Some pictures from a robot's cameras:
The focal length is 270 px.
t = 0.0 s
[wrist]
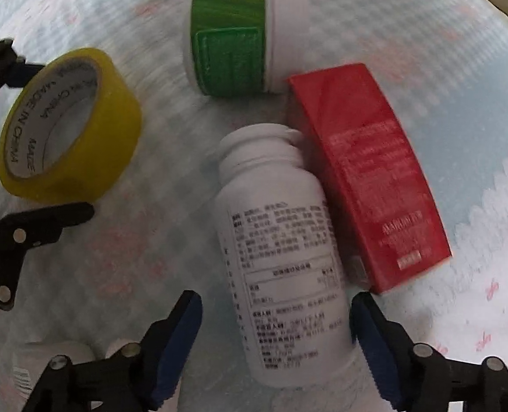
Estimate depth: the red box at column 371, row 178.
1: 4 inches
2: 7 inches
1
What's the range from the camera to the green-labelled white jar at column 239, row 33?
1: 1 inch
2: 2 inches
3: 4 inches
3
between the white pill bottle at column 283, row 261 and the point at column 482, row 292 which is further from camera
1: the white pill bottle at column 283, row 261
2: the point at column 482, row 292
2
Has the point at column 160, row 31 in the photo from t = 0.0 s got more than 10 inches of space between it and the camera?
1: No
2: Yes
1
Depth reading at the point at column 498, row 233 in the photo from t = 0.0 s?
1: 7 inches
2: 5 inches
2
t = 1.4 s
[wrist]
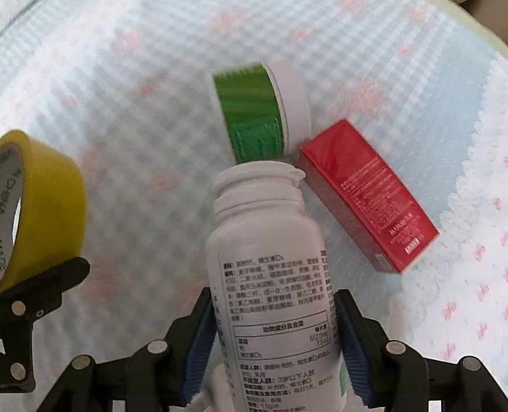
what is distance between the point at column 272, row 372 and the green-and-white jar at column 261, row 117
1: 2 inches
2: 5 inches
2
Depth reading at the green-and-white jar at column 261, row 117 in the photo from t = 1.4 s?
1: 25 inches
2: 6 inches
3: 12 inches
2
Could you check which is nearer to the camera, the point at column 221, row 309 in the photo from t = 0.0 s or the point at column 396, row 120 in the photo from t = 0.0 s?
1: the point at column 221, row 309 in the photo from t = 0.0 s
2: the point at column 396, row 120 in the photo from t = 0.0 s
2
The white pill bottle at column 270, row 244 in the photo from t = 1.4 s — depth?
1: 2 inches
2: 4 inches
2
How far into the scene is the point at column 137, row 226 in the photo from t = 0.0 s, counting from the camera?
5 inches
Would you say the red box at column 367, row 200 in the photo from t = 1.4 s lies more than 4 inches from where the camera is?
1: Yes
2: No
1
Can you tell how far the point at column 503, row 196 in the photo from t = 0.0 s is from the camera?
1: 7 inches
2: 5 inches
2
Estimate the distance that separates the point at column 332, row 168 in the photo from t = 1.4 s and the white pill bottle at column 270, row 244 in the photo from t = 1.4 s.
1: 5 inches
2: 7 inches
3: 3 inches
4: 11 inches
3
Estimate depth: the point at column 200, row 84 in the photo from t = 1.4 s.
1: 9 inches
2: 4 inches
1
